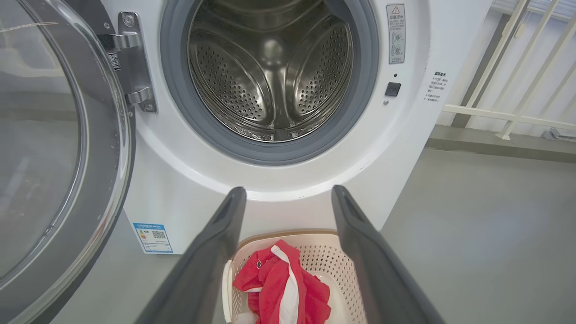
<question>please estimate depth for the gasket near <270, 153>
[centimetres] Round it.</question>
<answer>44</answer>
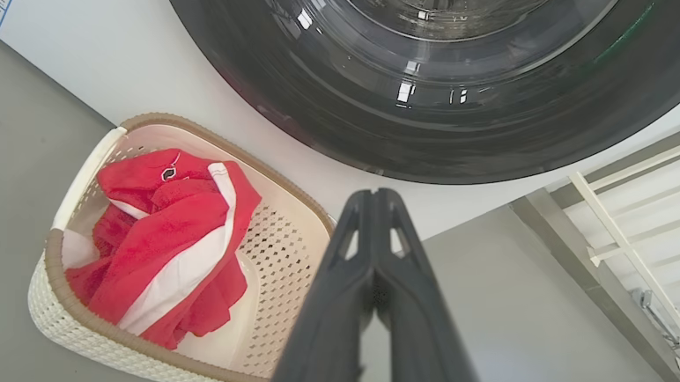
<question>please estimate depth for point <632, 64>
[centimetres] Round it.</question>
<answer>34</answer>
